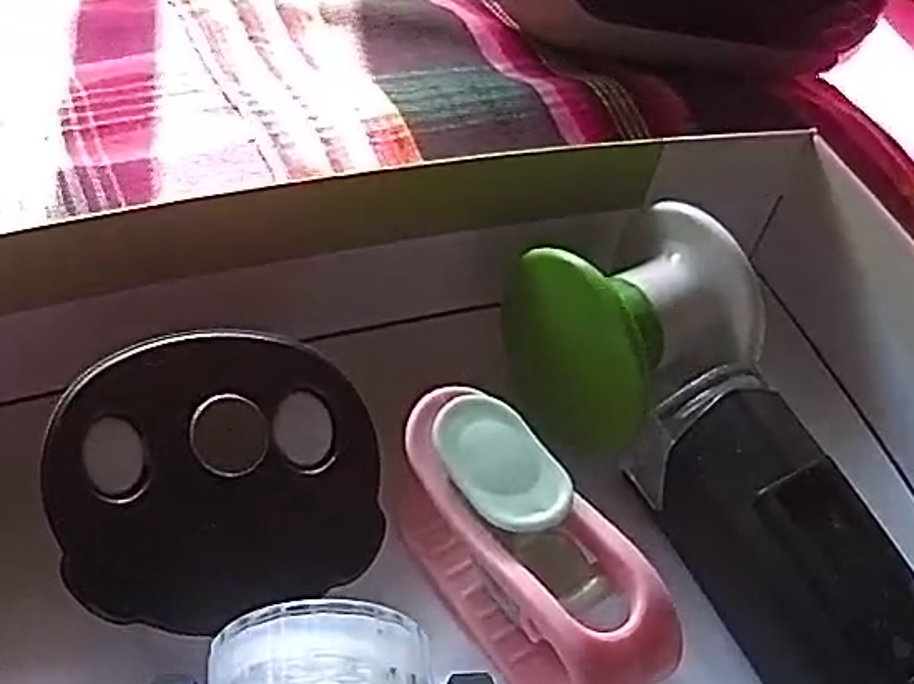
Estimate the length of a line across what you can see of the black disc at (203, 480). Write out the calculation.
Real span ≈ 4.7 cm
Edge pixels: (48, 522), (377, 435)
Span in the image = √((377 − 48)² + (522 − 435)²) = 340 px
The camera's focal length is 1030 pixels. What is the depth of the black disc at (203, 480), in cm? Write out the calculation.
Depth = focal length × real span / span in the image = 1030 × 4.7 / 340 = 14.2 cm
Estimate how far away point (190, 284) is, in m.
0.154
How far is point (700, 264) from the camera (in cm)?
15.4
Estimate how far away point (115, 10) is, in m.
0.243
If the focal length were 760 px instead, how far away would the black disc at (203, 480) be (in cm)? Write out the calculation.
Depth = focal length × real span / span in the image = 760 × 4.7 / 340 = 10.5 cm
